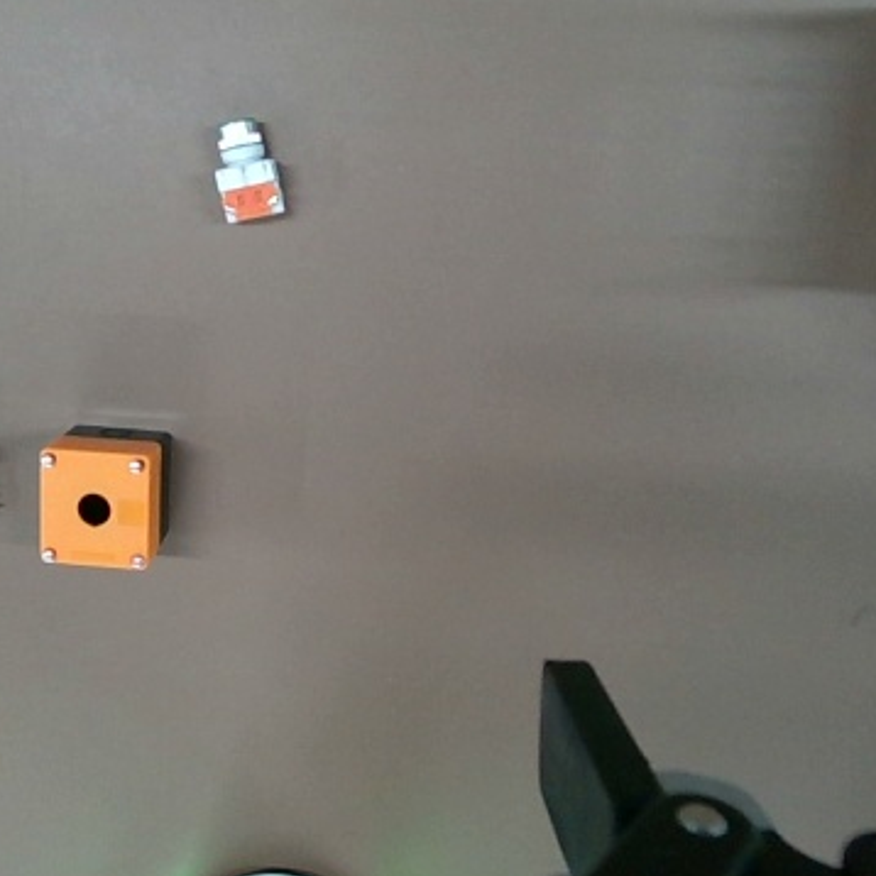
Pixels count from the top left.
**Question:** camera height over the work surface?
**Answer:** 63.3 cm

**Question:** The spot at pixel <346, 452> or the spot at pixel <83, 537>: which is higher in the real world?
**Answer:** the spot at pixel <83, 537>

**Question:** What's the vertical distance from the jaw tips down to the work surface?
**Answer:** 48.3 cm

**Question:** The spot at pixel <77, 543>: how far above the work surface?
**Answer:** 6.1 cm

